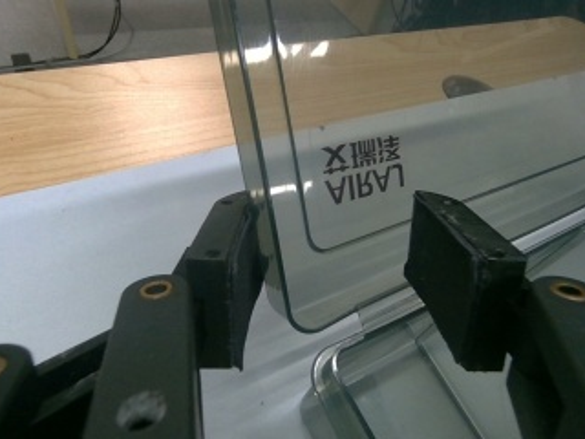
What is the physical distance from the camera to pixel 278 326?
0.129 m

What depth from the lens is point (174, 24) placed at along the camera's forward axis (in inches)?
57.55

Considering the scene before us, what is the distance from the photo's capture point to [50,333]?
0.379 ft

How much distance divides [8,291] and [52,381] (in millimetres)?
78

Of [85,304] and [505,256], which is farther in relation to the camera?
[85,304]

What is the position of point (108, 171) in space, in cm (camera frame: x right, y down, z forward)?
(-8.4, -2.2, 18.1)

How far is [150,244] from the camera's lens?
139mm

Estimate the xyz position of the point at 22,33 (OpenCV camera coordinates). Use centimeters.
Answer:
(-88.2, -60.7, 129.2)

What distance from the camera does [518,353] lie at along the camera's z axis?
0.231 feet

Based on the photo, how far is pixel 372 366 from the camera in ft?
0.415

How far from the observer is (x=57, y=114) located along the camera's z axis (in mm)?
195

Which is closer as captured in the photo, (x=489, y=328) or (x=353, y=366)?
(x=489, y=328)

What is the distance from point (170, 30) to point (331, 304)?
1573mm

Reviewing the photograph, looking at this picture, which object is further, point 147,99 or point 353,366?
point 147,99

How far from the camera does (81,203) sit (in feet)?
0.471

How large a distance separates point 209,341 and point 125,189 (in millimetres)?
95
